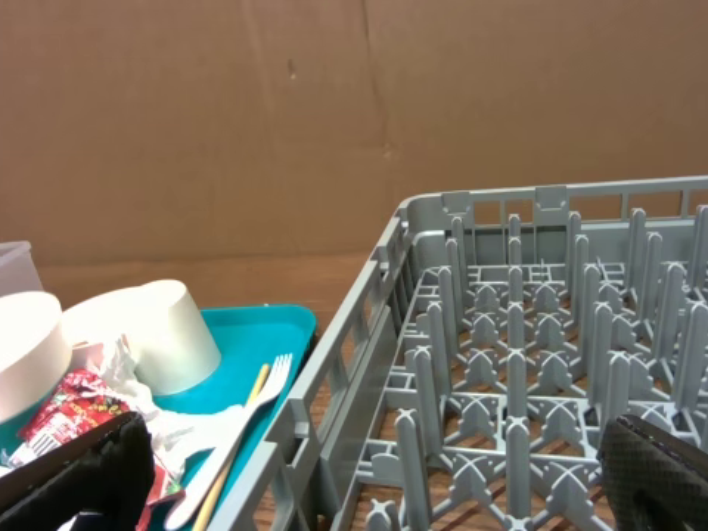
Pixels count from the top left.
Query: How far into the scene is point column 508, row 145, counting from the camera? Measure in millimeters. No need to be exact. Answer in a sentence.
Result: That's 550 millimetres.
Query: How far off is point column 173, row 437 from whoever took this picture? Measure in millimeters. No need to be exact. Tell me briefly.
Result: 364 millimetres.
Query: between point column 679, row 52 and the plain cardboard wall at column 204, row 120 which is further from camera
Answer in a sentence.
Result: The plain cardboard wall at column 204, row 120 is deeper.
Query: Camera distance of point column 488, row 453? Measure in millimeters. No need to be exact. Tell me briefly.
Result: Maybe 271 millimetres.
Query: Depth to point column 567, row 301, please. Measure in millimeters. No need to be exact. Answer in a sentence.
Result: The camera is 451 millimetres from point column 567, row 301.
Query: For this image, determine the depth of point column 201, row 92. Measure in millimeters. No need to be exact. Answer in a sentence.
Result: I'd say 612 millimetres.
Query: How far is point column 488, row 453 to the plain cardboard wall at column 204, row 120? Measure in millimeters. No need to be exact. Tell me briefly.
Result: 537 millimetres or so.
